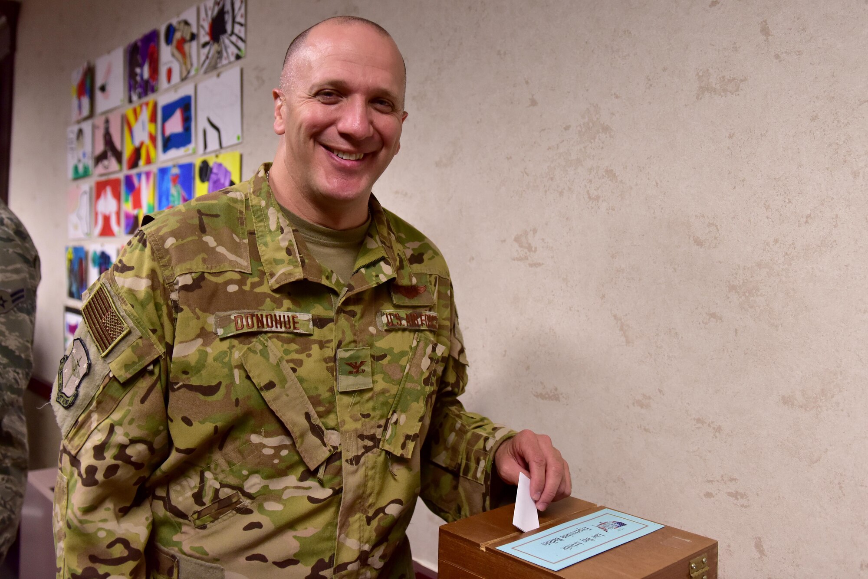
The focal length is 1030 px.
Question: Now find how far the point at (676, 430) is from the pocket flap seen at (289, 401). No need to be exact. Reply in plain English.
Answer: The direct distance between the pocket flap seen at (289, 401) and the point at (676, 430) works out to 2 feet.

Question: How far off is the pocket flap seen at (289, 401) from whoever took this picture? No need to be exact. Reply in plain English.
Answer: Along the camera's viewing axis, the pocket flap seen at (289, 401) is 4 feet out.

Question: Of the uniform collar seen at (297, 258) and the point at (614, 65), which has the smaller depth? Reply in plain English.
Answer: Between the uniform collar seen at (297, 258) and the point at (614, 65), the one closer to the camera is the uniform collar seen at (297, 258).

Question: Could you check if the blue label on box is closer to the camera than 2 feet? Return a boolean.
Answer: False

Question: Depth to the point at (148, 333), please. No need to be exact. Reply in plain English.
Answer: Seen from the camera, the point at (148, 333) lies at a depth of 4 feet.

Question: Work out how far the point at (676, 430) is from the camera's viewpoint. No need to be exact. Reply in plain English.
Answer: The point at (676, 430) has a depth from the camera of 5 feet.

Question: Quick sanity check: the point at (860, 253) more than 9.3 feet out from the camera? Return a boolean.
Answer: False

